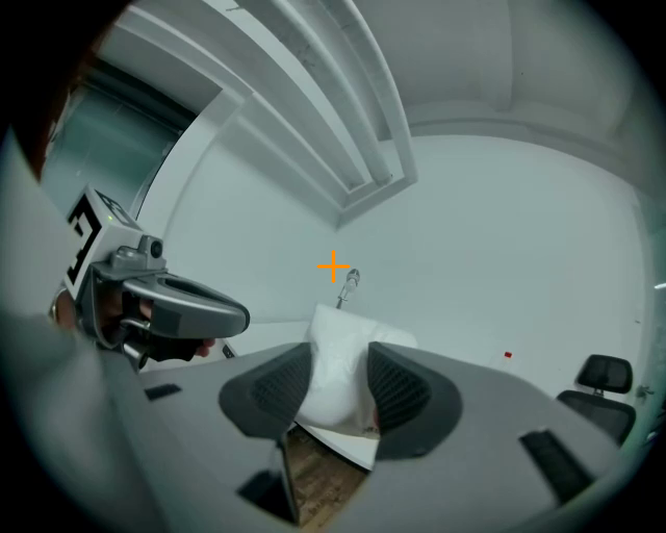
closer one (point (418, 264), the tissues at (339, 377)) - The tissues at (339, 377)
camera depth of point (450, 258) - 28.3 inches
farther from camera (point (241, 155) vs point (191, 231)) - Point (241, 155)
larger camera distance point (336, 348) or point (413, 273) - Point (413, 273)
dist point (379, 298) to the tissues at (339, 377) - 32.3 inches
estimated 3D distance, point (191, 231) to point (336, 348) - 27.4 inches
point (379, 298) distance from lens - 34.6 inches
